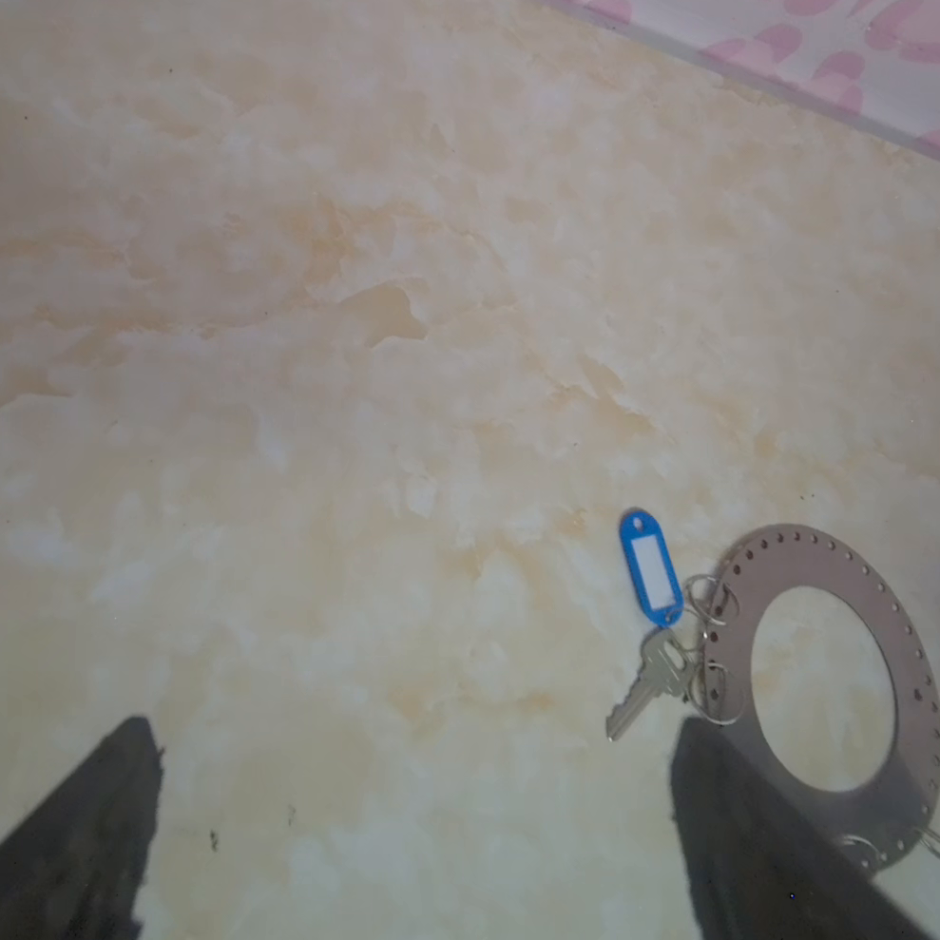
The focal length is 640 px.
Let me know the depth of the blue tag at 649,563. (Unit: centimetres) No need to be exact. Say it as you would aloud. twenty-nine centimetres
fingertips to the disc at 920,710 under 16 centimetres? no
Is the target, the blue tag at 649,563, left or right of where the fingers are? right
